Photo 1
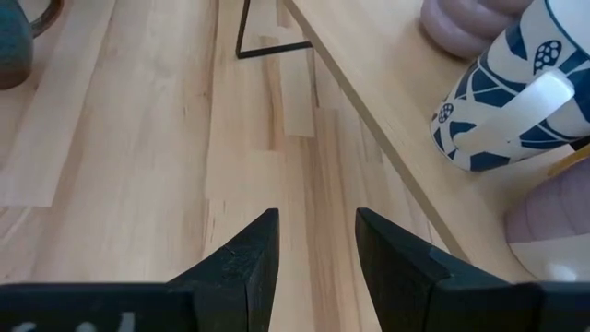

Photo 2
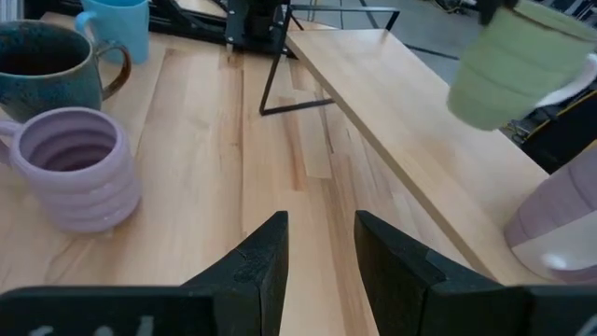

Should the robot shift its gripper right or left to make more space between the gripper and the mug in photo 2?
Left.

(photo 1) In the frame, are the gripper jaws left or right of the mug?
Left.

